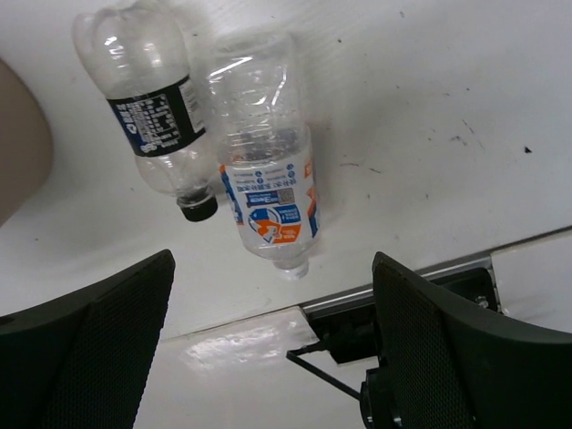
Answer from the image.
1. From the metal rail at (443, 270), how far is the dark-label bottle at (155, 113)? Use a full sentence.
In the real scene, the metal rail at (443, 270) and the dark-label bottle at (155, 113) are separated by 30.5 centimeters, point to point.
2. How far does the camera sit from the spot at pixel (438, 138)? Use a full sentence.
In camera coordinates, the spot at pixel (438, 138) has a depth of 28.1 centimeters.
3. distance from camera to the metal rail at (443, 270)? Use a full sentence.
Along the camera's viewing axis, the metal rail at (443, 270) is 36.3 centimeters out.
